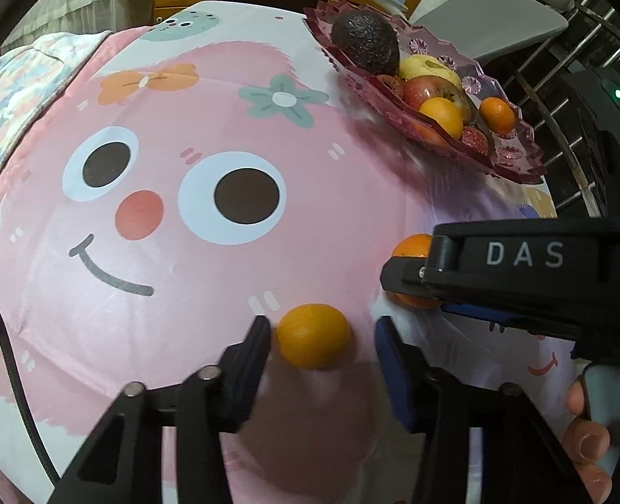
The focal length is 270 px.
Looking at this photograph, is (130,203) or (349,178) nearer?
(130,203)

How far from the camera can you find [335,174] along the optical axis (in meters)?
0.18

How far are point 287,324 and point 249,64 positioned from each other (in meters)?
0.24

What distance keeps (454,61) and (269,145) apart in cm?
29.4

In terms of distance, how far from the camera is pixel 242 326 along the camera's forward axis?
0.13m

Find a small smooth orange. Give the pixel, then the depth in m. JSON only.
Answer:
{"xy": [313, 335], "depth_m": 0.113}

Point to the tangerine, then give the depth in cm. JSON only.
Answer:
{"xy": [411, 247], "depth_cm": 14.1}

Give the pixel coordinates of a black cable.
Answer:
(5, 343)

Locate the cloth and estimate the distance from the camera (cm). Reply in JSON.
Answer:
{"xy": [190, 308], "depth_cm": 12.8}

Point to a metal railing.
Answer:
[557,108]

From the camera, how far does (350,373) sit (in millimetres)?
137

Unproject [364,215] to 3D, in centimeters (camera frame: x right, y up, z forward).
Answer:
(3.6, 2.5, 17.6)

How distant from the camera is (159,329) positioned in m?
0.12

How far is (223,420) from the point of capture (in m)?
0.06

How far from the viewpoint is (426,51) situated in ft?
0.82

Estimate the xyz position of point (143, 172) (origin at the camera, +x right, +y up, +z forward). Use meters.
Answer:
(-0.111, 0.053, 0.146)

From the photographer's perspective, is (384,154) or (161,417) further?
(384,154)

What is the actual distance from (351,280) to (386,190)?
7.8 cm

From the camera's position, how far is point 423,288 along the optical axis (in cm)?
11.0

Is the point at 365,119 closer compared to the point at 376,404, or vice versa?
the point at 376,404

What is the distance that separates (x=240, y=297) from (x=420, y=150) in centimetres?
20.3

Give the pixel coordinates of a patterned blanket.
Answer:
(14, 92)

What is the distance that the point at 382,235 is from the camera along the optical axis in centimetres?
17.4
